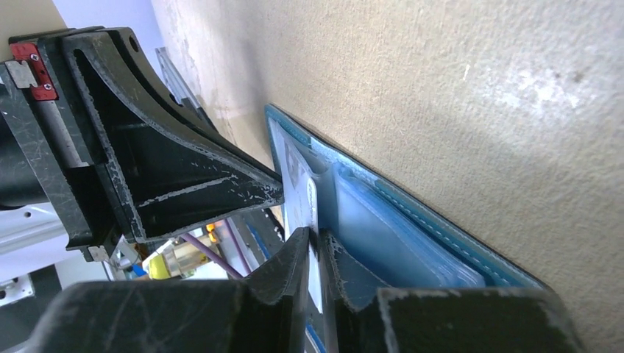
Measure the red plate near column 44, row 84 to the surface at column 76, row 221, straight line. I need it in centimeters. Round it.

~6 centimeters

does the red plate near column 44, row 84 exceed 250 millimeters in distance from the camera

no

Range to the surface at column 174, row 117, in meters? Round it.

~0.16 meters

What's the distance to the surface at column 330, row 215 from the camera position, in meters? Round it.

~0.14 meters

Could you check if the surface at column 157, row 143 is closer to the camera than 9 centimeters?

no

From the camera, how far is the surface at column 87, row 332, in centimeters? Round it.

~3 centimeters

